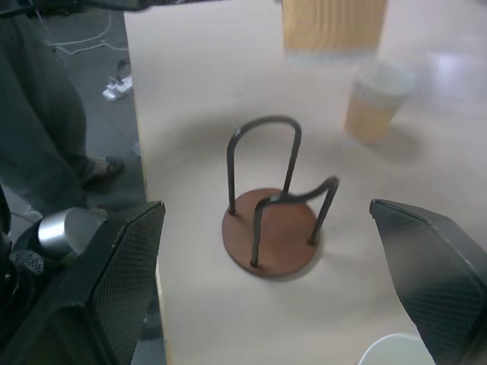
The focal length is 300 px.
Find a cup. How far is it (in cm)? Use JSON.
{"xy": [376, 109], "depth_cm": 37.1}
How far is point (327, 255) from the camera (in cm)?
30.8
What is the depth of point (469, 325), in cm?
6.1
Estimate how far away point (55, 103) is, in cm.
86.0
